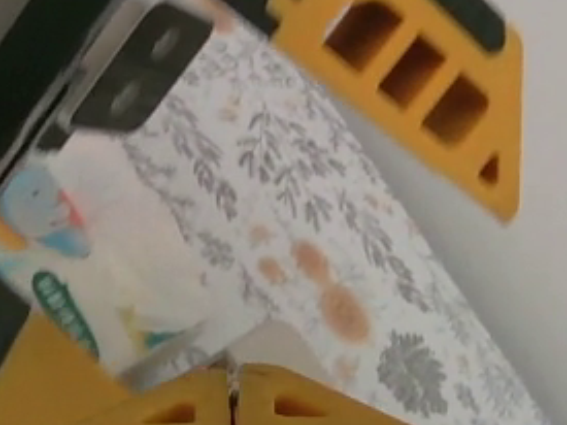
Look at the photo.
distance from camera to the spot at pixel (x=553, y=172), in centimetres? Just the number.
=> 61.0
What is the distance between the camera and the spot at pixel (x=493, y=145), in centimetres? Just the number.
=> 13.0
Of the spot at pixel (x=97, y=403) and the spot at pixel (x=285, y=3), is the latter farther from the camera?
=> no
